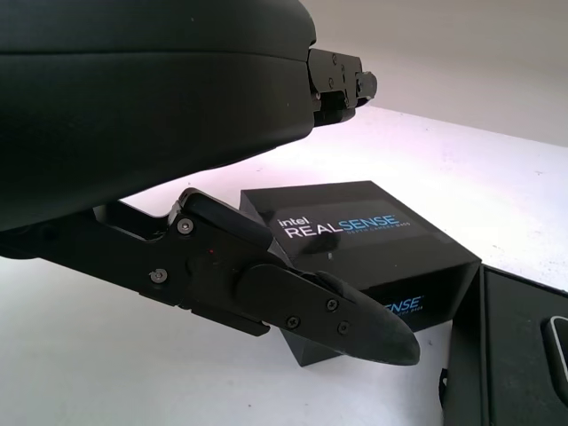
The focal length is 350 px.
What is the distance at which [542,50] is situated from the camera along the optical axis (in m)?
0.414

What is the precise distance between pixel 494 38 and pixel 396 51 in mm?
115

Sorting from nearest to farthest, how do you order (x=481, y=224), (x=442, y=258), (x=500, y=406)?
(x=500, y=406), (x=442, y=258), (x=481, y=224)

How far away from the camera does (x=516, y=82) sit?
434 millimetres

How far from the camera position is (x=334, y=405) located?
0.135 metres

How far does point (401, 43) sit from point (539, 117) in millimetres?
202

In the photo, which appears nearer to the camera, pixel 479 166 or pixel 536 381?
pixel 536 381

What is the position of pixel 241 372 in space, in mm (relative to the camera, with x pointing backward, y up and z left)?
(-143, -67, 17)

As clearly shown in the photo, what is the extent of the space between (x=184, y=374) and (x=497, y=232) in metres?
0.237

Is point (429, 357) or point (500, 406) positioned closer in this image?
point (500, 406)

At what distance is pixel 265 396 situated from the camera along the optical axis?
13.5 centimetres

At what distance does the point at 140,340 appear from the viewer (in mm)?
150

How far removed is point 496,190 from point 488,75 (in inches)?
8.13

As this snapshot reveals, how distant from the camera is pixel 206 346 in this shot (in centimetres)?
15.1

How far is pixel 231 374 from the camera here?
14.2 cm

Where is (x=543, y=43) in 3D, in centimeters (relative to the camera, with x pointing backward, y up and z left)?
(-41.2, 20.0, -30.9)

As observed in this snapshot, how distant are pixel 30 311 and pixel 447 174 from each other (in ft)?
1.097

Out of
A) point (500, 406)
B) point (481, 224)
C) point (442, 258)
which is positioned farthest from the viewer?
point (481, 224)

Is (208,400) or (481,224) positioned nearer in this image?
(208,400)

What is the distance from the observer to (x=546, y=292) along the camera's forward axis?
0.480 feet

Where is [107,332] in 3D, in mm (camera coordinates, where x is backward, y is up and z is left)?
(-152, -53, 77)

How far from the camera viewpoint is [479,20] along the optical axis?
1.376ft

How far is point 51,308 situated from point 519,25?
53.5 centimetres
